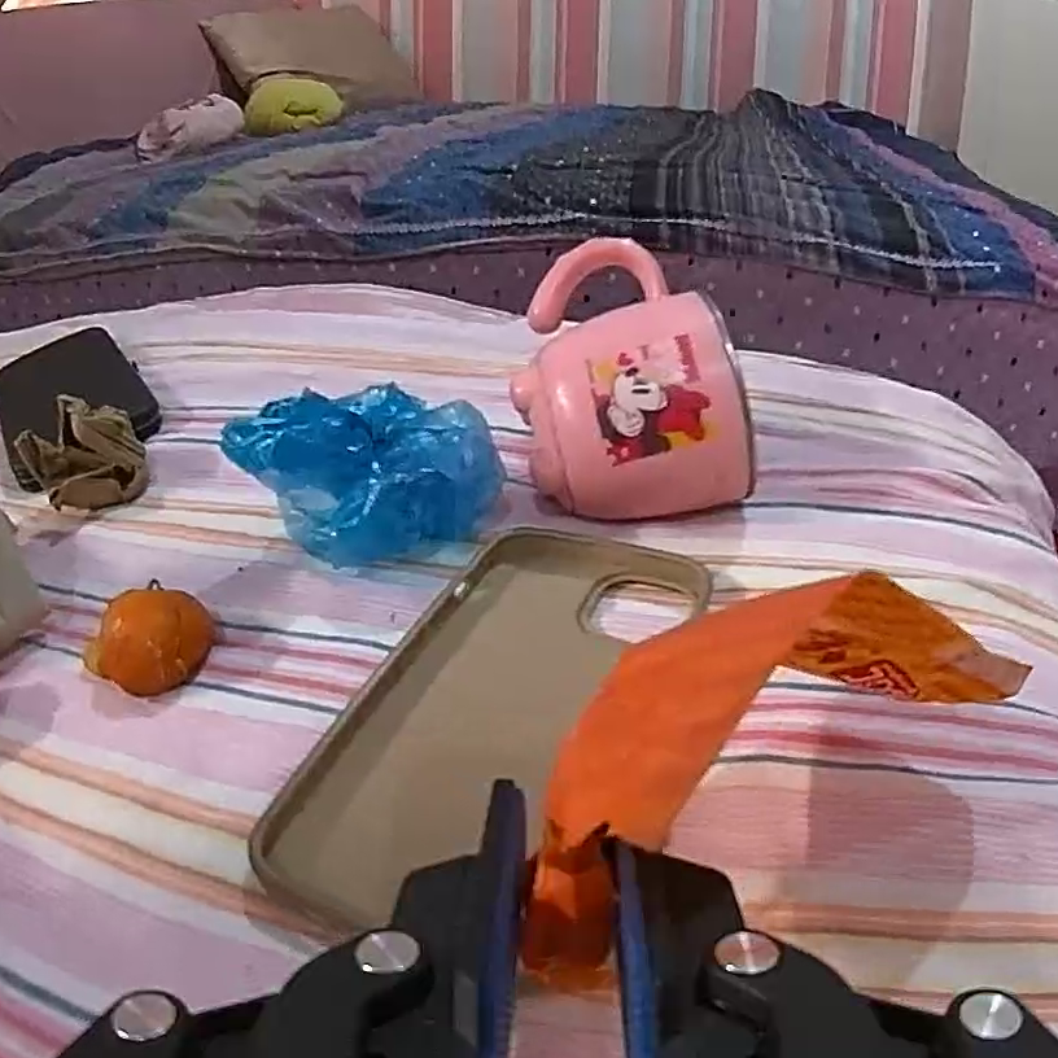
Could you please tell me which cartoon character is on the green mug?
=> The mug is pink, not green; it shows Minnie Mouse.
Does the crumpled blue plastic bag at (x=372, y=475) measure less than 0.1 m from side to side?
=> Yep.
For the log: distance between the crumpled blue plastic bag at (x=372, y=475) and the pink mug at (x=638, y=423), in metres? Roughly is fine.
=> 0.09 m.
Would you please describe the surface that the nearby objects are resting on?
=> They are resting on a striped cloth in pink, white and other colours.
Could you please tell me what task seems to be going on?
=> A gripper seems to be picking up or moving a piece of orange wrapper.
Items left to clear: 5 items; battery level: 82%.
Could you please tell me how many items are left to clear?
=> There are 5 items left to clear.
